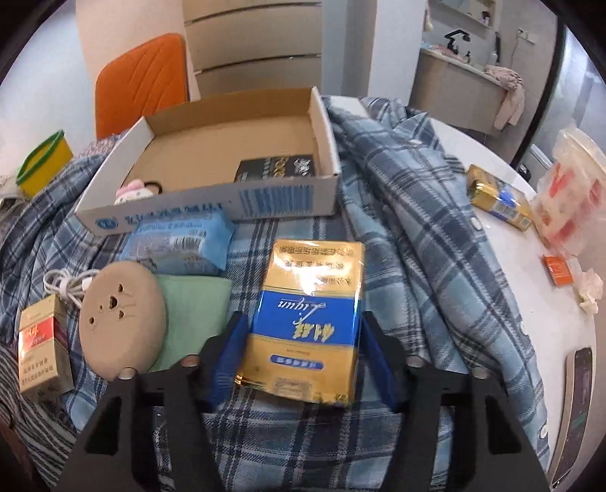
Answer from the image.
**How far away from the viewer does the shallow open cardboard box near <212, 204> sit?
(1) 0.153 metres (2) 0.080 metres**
1

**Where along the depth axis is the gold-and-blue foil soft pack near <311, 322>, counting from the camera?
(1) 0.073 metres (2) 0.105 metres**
2

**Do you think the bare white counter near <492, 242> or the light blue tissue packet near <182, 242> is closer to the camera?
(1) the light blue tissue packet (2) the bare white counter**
1

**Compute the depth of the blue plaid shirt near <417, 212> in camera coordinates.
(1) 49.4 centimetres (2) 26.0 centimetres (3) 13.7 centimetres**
3

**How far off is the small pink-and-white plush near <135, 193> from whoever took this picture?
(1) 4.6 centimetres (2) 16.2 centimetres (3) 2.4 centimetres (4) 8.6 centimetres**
2

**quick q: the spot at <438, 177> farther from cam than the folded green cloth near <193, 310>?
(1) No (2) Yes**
2

